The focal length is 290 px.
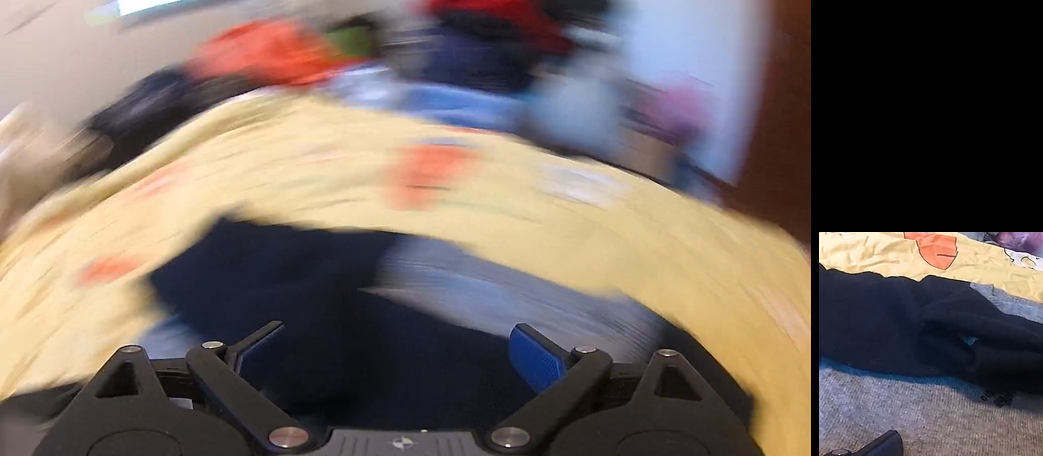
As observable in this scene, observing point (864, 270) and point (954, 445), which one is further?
point (864, 270)

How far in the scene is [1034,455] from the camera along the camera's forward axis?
0.496 ft

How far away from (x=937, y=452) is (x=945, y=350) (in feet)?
0.222

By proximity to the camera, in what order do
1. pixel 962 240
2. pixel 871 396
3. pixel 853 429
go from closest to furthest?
1. pixel 853 429
2. pixel 871 396
3. pixel 962 240

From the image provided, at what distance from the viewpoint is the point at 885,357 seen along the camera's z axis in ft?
0.627

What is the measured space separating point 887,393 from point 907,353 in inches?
1.32

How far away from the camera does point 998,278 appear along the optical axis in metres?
0.396

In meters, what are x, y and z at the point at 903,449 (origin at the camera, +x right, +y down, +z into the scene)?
(-0.016, 0.053, 0.143)

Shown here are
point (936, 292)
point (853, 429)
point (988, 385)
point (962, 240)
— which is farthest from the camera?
point (962, 240)

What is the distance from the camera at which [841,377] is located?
17.4 centimetres

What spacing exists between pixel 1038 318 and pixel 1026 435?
0.190 metres

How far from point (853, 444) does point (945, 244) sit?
0.393 meters

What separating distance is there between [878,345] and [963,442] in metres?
0.085

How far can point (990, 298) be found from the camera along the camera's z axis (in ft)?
1.087

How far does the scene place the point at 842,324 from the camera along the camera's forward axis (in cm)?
20.8

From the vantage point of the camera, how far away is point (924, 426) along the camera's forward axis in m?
0.158

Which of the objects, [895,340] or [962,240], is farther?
[962,240]

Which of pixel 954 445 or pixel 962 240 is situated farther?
pixel 962 240

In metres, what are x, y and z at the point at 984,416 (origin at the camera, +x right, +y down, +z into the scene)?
(0.032, 0.044, 0.173)

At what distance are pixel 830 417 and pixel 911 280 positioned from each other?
0.206 metres

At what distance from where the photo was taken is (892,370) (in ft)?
0.614

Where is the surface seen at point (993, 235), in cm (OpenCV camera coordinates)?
(38.6, -72.4, 183.4)

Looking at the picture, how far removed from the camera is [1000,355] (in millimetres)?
177
